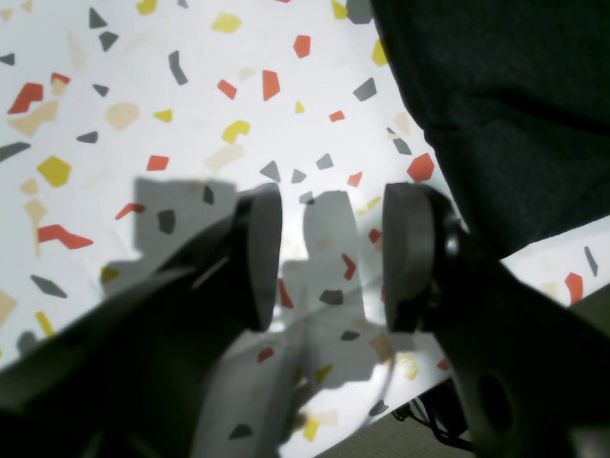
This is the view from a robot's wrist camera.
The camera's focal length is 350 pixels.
The camera is separated from the T-shirt at pixel (564, 107) by 15 cm.
Measured from the camera, the spot at (143, 131) is 16 cm away.
The spot at (65, 249) has a depth from the camera of 15 cm.
The distance between the camera and the spot at (471, 30) comes out to 15 cm.
From the viewpoint of this photo, the spot at (370, 239) is 16 cm away.
Measured point to point, the spot at (413, 27) and the T-shirt at pixel (564, 107) are 8 cm apart.
In camera coordinates, the spot at (595, 179) has a depth of 15 cm.
